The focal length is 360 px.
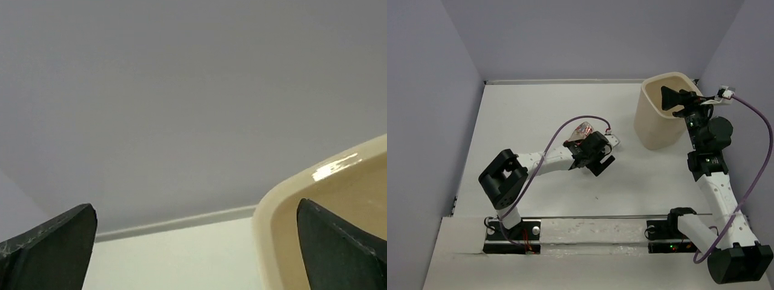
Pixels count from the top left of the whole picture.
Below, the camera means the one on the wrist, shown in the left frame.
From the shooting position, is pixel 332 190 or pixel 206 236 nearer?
pixel 332 190

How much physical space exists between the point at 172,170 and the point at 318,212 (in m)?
0.668

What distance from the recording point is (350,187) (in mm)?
329

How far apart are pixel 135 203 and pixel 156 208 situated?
53mm

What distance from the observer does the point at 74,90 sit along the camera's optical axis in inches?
28.65

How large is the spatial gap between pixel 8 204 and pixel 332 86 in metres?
0.826

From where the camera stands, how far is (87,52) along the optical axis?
0.663m

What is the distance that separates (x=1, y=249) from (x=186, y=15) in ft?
1.718

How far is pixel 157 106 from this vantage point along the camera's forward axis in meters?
0.690

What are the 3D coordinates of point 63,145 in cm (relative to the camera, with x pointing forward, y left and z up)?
(84.1, 30.0, -0.3)

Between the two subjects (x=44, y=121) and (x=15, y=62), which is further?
(x=44, y=121)

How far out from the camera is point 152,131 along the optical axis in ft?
2.401

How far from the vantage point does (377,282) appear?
2.98 inches

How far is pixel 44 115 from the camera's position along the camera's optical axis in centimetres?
79.8

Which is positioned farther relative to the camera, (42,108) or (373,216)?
(42,108)

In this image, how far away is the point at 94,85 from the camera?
70.4 centimetres

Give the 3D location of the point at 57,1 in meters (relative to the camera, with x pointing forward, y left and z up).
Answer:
(0.618, 0.226, 0.239)
